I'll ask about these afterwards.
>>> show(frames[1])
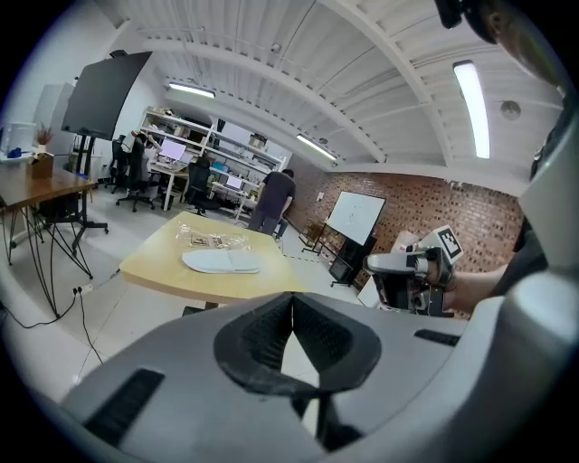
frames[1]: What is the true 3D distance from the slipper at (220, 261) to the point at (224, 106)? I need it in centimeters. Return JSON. {"answer_cm": 439}
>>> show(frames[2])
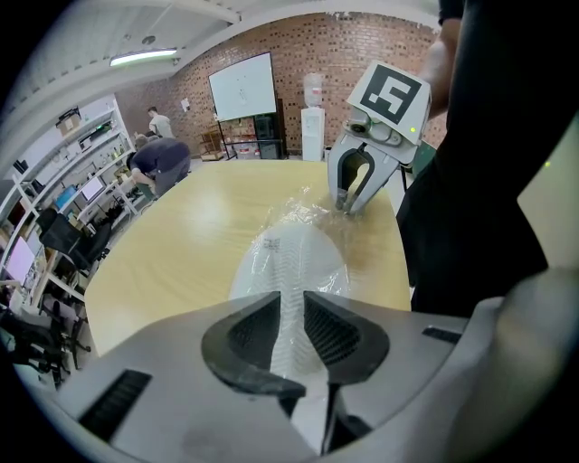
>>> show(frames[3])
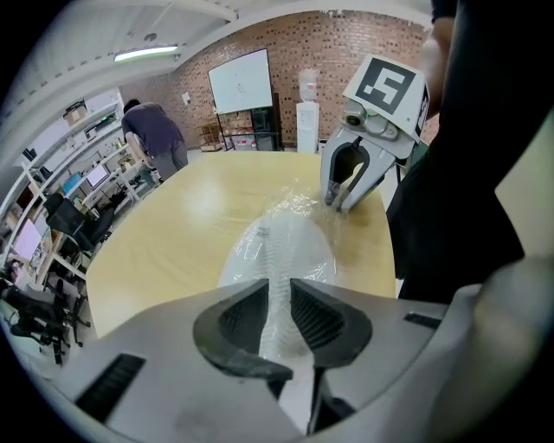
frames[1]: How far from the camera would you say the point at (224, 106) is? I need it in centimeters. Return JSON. {"answer_cm": 275}
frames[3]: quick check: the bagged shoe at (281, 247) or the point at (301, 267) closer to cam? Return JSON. {"answer": "point at (301, 267)"}
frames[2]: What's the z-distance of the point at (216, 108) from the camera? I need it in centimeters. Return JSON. {"answer_cm": 178}
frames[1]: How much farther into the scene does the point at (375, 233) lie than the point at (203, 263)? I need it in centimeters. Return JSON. {"answer_cm": 211}
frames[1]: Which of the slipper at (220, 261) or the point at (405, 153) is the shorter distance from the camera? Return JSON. {"answer": "slipper at (220, 261)"}
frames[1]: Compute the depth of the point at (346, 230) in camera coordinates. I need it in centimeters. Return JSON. {"answer_cm": 260}
